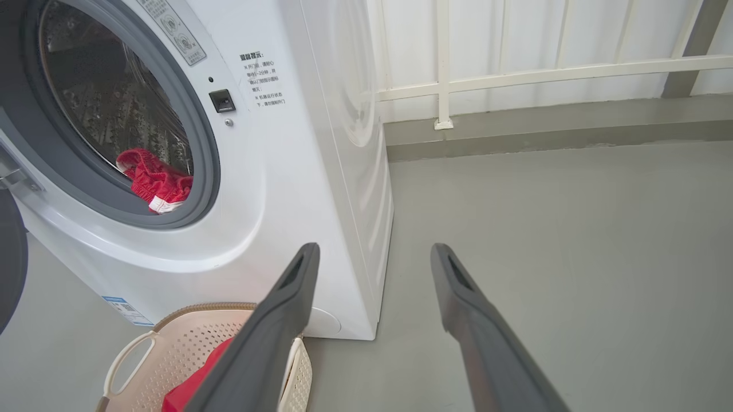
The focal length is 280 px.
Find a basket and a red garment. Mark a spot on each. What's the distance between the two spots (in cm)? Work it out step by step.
Basket: pixel (186, 335), depth ≈ 52.3 cm
Red garment: pixel (161, 183), depth ≈ 45.5 cm
Offset in the image plane ≈ 27.5 cm
Depth offset = 52.3 − 45.5 = 6.8 cm
Distance = √(offset in the image plane² + depth offset²) = √(27.5² + 6.8²) = 28.3 cm
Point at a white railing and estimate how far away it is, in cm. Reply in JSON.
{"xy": [454, 86], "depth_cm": 105.0}
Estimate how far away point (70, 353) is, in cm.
64.2
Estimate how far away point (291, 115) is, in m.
0.268
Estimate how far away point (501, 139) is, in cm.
100.4
